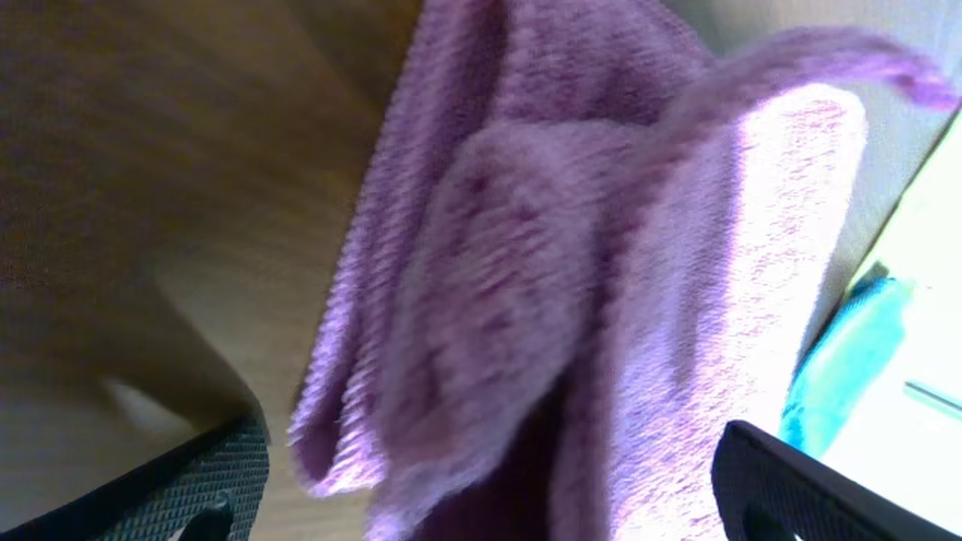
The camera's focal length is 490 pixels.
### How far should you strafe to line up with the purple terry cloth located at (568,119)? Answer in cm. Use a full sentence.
Measured left/right from the fingertips, the purple terry cloth sits 1.6 cm right.

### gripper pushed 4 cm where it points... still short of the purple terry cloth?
no

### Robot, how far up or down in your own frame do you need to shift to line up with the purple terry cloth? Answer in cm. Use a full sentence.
Viewed through the wrist-mounted camera, the purple terry cloth is displaced vertically from the gripper's boresight by 5.8 cm up.

